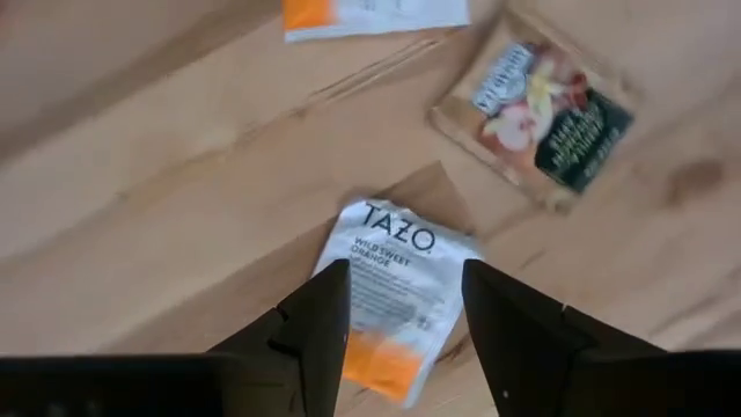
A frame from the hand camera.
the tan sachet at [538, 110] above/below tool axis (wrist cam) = 4cm up
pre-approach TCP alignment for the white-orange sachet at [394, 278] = 0cm to the left, 3cm down
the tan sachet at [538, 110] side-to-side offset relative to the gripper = 6cm to the right
